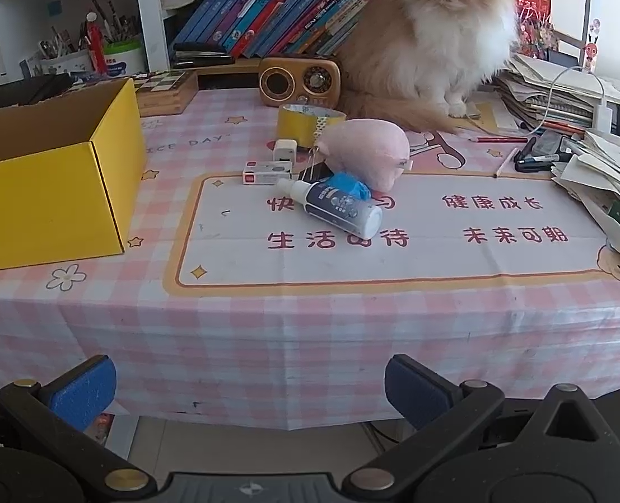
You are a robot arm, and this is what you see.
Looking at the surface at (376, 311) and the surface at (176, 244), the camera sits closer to the surface at (376, 311).
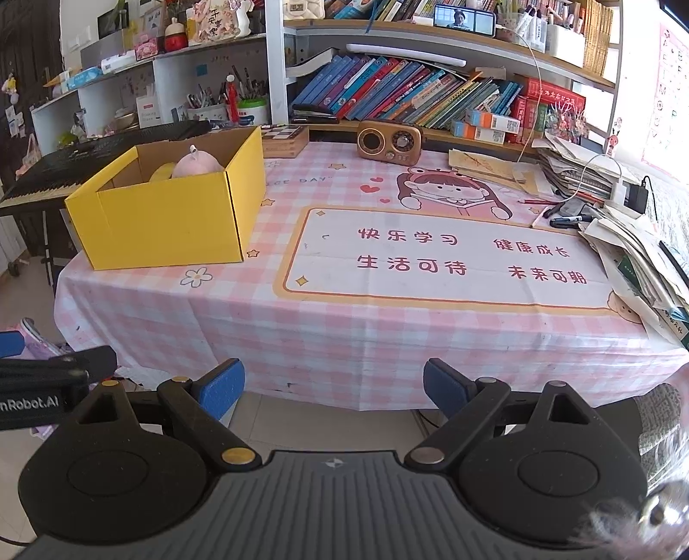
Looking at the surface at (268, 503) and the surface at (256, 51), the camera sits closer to the surface at (268, 503).
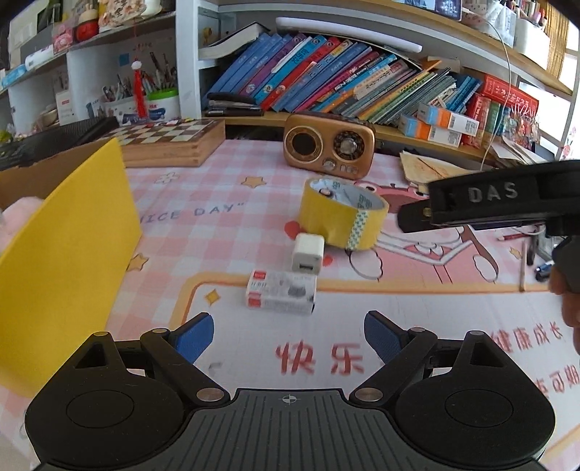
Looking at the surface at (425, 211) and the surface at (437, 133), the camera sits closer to the surface at (425, 211).
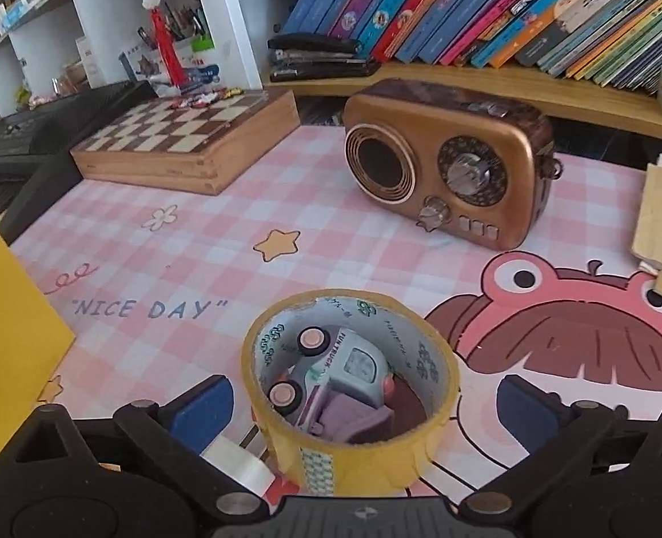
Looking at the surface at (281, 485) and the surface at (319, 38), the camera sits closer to the surface at (281, 485).
